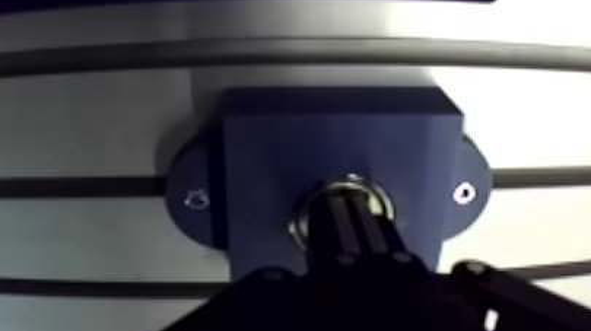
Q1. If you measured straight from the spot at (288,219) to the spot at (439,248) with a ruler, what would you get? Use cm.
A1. The distance from the spot at (288,219) to the spot at (439,248) is 5.6 centimetres.

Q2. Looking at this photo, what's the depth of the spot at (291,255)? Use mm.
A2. Relative to the camera, the spot at (291,255) sits at a depth of 187 millimetres.

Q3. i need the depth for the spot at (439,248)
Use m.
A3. The range from the camera to the spot at (439,248) is 0.192 metres.

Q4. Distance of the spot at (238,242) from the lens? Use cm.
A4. In camera coordinates, the spot at (238,242) has a depth of 18.4 centimetres.

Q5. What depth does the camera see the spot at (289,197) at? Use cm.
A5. In camera coordinates, the spot at (289,197) has a depth of 17.8 centimetres.

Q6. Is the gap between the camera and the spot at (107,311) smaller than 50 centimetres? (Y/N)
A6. Y.

